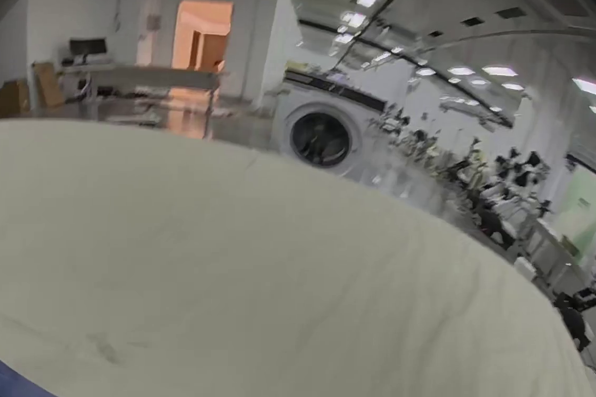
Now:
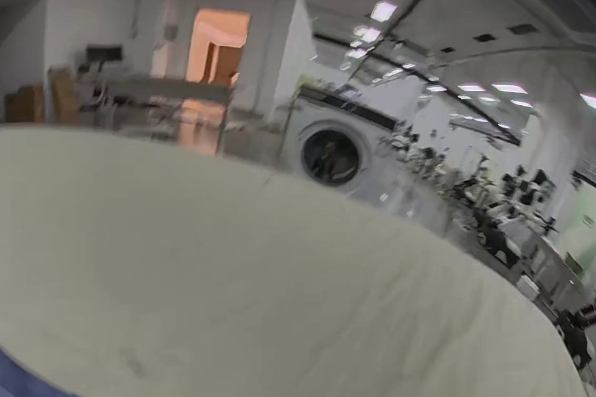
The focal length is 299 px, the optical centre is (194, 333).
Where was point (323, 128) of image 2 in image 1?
[311, 111]
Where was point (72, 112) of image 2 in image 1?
[57, 105]
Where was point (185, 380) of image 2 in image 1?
[161, 368]
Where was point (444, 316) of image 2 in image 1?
[441, 295]
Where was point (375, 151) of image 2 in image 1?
[366, 132]
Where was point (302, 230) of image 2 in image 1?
[289, 208]
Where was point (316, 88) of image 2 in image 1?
[302, 71]
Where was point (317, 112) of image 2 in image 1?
[305, 95]
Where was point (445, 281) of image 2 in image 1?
[440, 259]
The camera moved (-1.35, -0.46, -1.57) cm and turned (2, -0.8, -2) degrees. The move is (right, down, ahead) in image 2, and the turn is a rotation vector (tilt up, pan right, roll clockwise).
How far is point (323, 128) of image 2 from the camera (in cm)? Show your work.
Same point in image 1: (311, 111)
Lens distortion: too large to triangulate
Depth ≈ 129.4 cm
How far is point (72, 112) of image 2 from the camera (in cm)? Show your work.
Same point in image 1: (57, 105)
Lens distortion: too large to triangulate
Depth ≈ 399.1 cm
